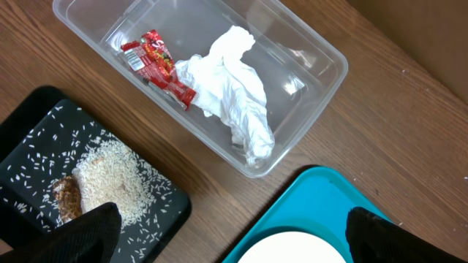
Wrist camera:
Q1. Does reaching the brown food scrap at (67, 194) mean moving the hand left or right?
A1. left

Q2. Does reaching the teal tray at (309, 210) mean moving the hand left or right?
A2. right

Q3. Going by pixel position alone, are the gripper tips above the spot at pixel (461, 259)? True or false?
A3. true

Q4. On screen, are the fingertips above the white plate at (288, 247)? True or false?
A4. true

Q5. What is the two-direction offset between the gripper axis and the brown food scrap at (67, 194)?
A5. left: 230 mm, then down: 147 mm

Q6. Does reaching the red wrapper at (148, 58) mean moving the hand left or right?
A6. left

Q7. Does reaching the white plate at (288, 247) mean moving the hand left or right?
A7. right

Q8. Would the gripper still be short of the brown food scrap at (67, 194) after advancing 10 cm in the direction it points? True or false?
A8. true

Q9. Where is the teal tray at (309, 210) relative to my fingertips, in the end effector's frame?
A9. right: 117 mm, then down: 201 mm, then forward: 208 mm

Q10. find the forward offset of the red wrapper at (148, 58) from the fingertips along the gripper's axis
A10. 290 mm

